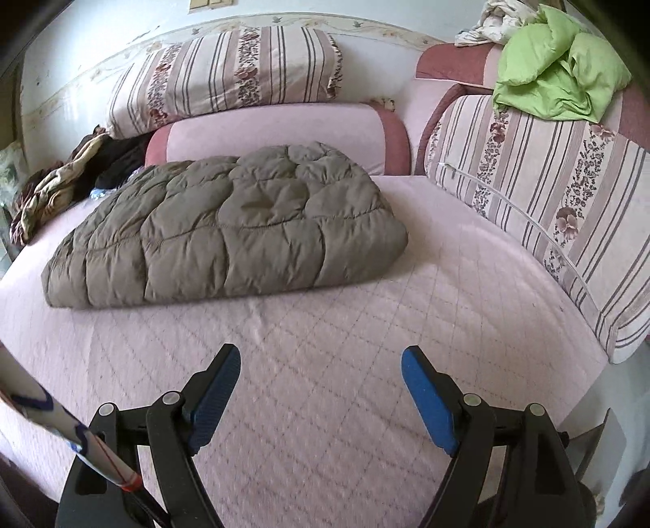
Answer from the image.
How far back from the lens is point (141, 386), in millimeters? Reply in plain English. 176 mm.
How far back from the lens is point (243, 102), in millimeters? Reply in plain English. 559 mm.
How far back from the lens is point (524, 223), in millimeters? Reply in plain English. 379 mm.
